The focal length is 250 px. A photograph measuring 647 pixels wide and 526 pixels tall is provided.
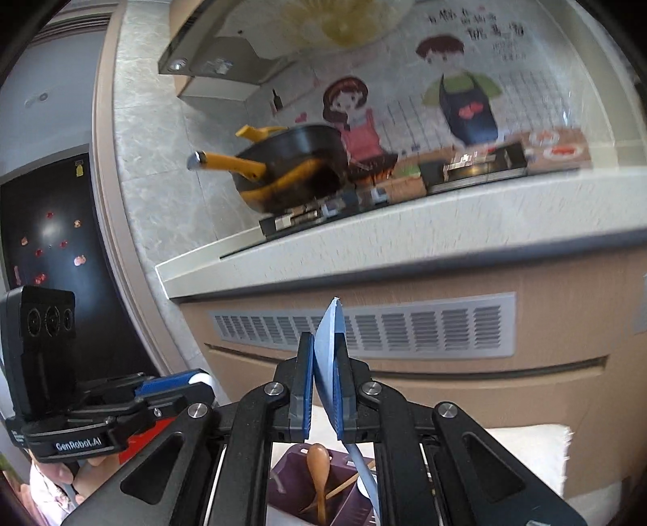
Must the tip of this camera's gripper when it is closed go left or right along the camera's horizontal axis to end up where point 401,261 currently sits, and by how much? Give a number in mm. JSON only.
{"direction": "right", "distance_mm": 74}

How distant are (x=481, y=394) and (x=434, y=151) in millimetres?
670

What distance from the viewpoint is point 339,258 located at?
0.266m

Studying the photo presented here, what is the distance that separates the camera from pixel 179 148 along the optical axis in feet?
2.223

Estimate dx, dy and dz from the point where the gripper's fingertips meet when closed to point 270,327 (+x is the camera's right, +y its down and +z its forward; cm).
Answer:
(-9.2, 5.6, 29.6)

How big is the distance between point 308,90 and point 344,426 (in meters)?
1.012

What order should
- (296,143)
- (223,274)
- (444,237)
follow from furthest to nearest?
(296,143)
(223,274)
(444,237)

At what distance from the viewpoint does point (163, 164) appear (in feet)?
2.074

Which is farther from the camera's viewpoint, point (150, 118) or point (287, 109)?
point (287, 109)

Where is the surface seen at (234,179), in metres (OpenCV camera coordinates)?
(-0.227, -0.245, 0.582)

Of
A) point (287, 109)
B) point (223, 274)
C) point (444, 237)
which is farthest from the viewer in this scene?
point (287, 109)

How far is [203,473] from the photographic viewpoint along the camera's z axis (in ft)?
0.159

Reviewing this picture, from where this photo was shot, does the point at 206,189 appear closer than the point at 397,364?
No

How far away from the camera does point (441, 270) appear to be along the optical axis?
0.234 metres

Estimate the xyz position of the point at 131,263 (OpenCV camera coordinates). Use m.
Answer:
(-0.531, -0.032, 0.542)

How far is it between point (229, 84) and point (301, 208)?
70.7 centimetres

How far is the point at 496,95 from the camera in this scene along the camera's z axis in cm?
44.3

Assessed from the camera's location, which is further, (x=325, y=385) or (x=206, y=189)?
(x=206, y=189)

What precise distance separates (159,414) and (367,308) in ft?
0.817

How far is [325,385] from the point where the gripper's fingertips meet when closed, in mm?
32

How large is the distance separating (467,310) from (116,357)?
33.15 inches

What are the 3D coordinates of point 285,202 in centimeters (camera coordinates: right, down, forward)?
(-8.5, -16.6, 54.8)

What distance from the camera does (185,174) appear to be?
27.54 inches

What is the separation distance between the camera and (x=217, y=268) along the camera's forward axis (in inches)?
15.91

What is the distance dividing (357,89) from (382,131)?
7.23 inches

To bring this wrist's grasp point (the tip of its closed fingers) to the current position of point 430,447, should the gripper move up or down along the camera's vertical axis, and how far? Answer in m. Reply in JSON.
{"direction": "down", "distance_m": 0.018}

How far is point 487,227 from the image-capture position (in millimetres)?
172
